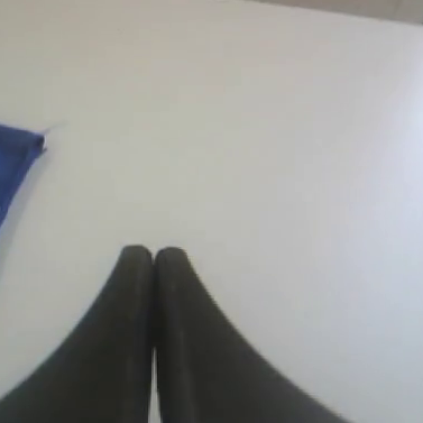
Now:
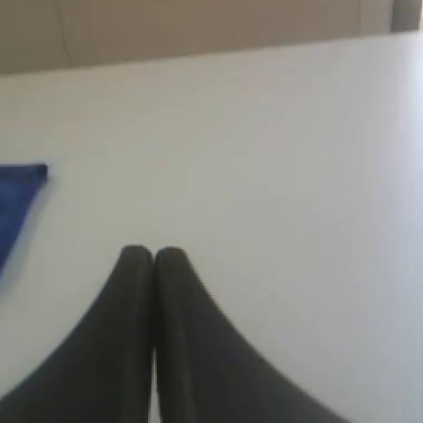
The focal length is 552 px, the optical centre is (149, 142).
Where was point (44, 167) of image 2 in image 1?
[41, 140]
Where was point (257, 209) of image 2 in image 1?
[264, 254]
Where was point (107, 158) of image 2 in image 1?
[110, 132]
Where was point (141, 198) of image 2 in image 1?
[141, 204]
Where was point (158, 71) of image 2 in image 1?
[185, 7]
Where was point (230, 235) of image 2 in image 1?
[230, 285]
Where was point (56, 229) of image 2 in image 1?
[43, 227]
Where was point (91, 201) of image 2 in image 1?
[86, 194]
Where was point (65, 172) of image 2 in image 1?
[62, 141]
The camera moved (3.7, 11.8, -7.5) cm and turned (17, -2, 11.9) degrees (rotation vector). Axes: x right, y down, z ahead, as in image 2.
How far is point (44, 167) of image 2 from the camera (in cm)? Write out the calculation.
Same point in image 1: (41, 140)
Lens distortion: small
Without the rotation = (41, 140) rotated by (-17, 2, -11.9) degrees = (76, 329)
Parallax in y = 329 - 167 = 162 px
Pixels from centre = 329 - 142 = 187 px
Depth = (focal length × move down - pixels from centre × move ahead) / parallax = (552 × 11.8 - 187 × (-7.5)) / 162 = (6513.6 - (-1402.5)) / 162 = 7916.1 / 162 = 48.9 cm
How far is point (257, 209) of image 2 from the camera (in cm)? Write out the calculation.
Same point in image 1: (264, 254)
Lens distortion: small
Without the rotation = (264, 254) rotated by (-17, 2, -11.9) degrees = (339, 409)
Parallax in y = 409 - 209 = 200 px
Pixels from centre = 409 - 142 = 267 px
Depth = (focal length × move down - pixels from centre × move ahead) / parallax = (552 × 11.8 - 267 × (-7.5)) / 200 = (6513.6 - (-2002.5)) / 200 = 8516.1 / 200 = 42.6 cm
